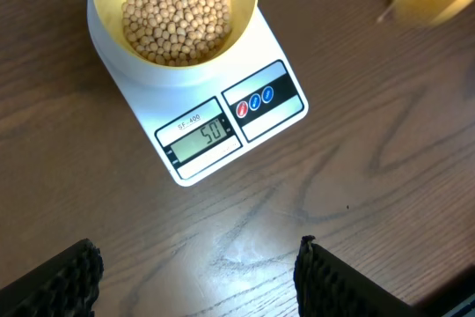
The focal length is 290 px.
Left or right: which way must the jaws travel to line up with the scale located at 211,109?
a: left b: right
b

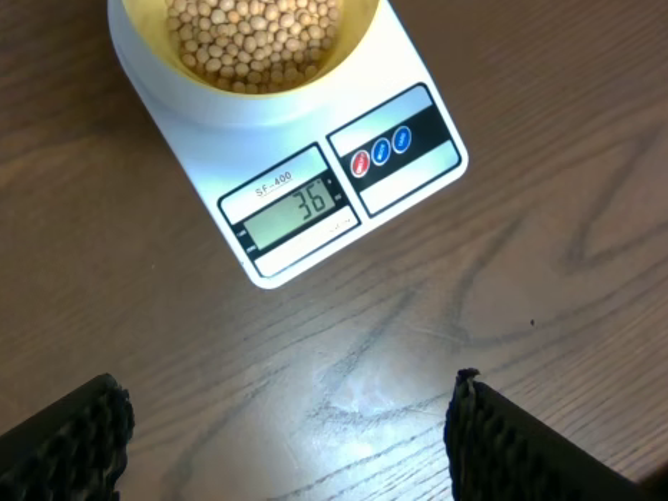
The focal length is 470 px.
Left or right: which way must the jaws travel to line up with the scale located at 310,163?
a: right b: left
a

